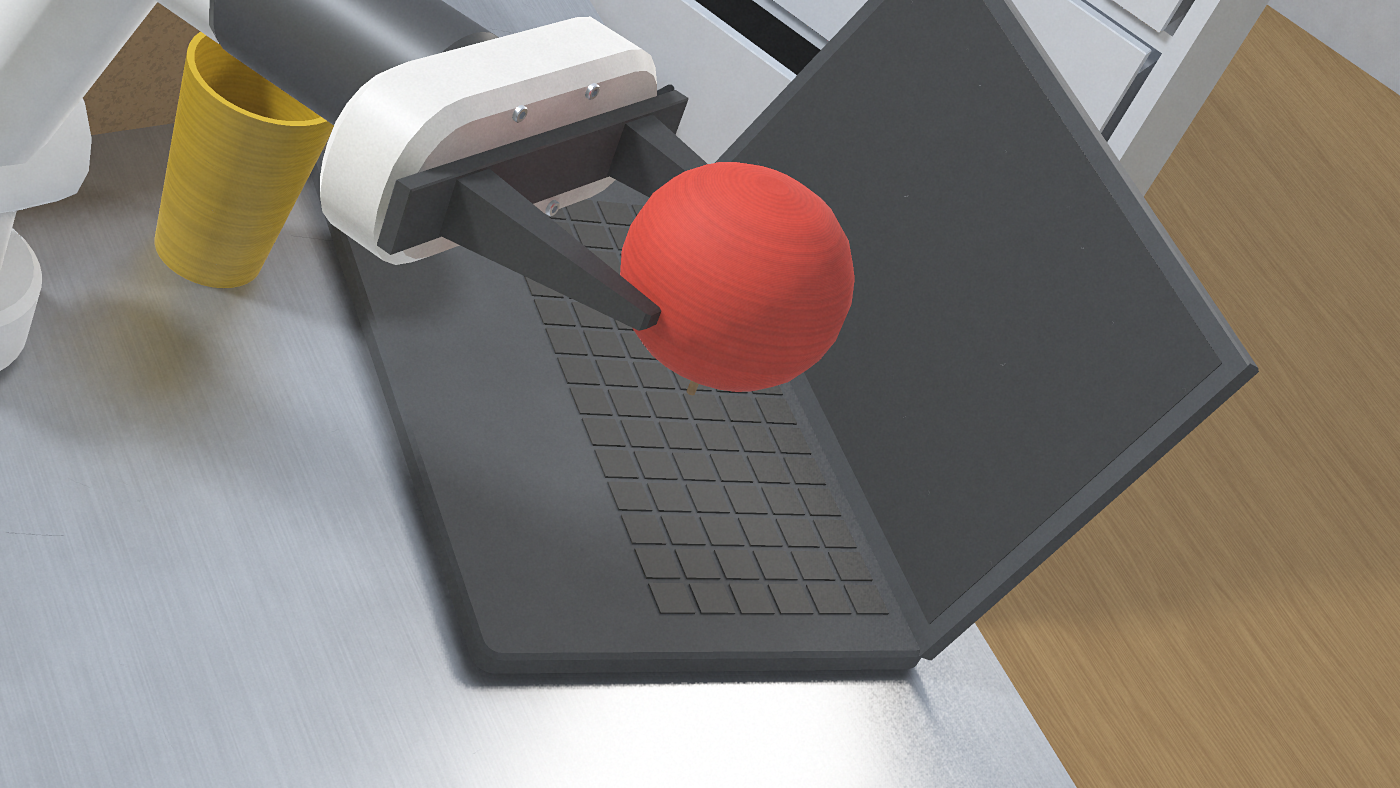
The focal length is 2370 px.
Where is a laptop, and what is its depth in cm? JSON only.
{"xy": [845, 468], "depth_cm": 106.8}
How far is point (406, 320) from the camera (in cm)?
103.4
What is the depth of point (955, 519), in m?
1.01
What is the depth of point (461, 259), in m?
1.08
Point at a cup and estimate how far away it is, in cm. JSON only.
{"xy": [231, 168], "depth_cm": 97.0}
